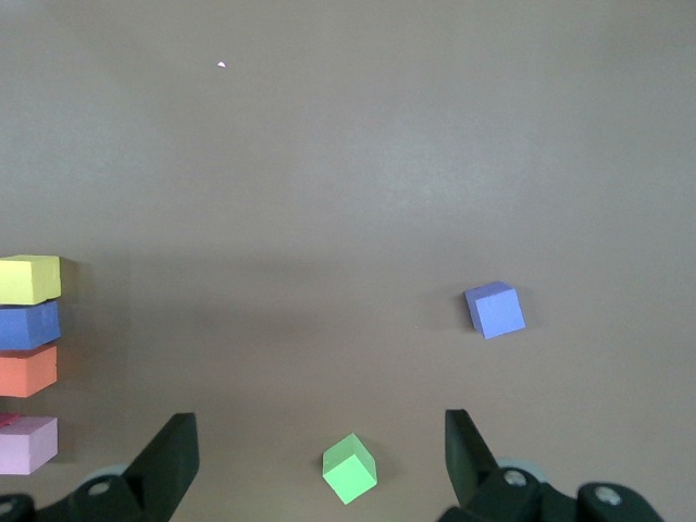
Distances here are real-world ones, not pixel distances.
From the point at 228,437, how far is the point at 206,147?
18.04 inches

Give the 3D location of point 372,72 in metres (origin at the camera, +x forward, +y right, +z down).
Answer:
(0.600, 0.031, -0.273)

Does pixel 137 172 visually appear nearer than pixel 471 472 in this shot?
No

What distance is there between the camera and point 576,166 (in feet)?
2.015

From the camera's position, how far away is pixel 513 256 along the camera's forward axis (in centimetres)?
63.3

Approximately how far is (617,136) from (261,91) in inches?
20.51

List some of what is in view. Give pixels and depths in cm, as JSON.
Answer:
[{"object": "lime-green cube", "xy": [350, 469], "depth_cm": 62.2}]

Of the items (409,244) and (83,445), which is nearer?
(409,244)

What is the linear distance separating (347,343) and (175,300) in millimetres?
274

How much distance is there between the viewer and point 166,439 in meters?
0.137

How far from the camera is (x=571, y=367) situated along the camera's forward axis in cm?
65.6

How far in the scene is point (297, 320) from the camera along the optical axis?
25.65 inches

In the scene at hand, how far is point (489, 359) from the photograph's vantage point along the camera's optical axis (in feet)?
2.153

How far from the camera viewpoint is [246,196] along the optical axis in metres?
0.627

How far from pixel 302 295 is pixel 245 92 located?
309 millimetres

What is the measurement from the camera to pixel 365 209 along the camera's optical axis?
0.627 meters

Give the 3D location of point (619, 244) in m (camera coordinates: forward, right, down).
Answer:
(0.628, 0.405, -0.028)
